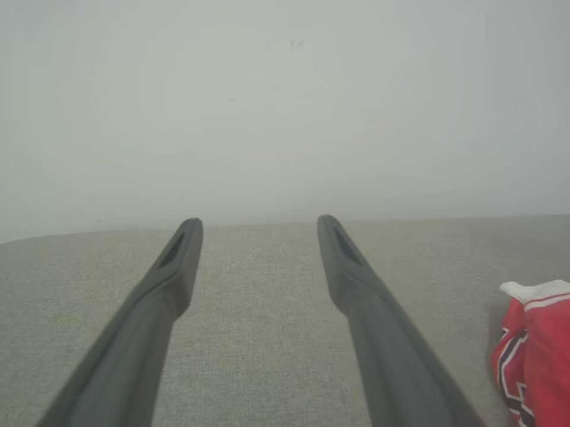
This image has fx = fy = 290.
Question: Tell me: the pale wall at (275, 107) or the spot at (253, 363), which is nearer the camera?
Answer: It's the spot at (253, 363).

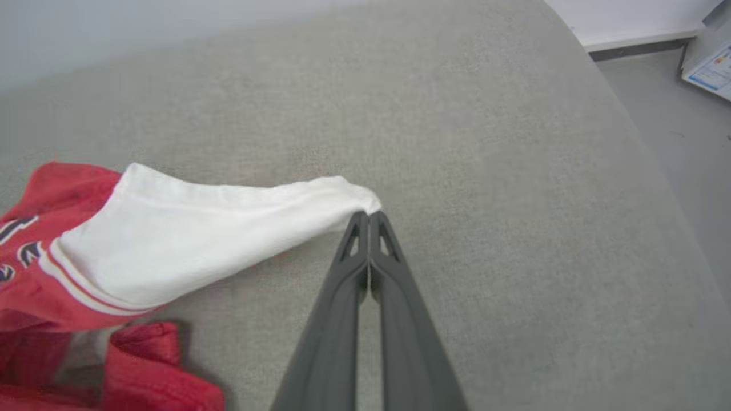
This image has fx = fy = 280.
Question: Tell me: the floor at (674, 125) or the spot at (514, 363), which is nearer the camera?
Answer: It's the spot at (514, 363).

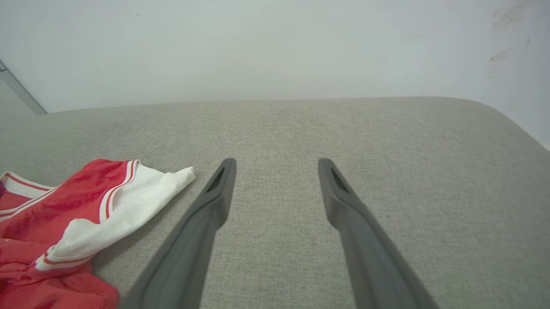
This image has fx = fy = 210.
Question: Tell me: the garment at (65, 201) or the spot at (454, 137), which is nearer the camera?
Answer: It's the garment at (65, 201).

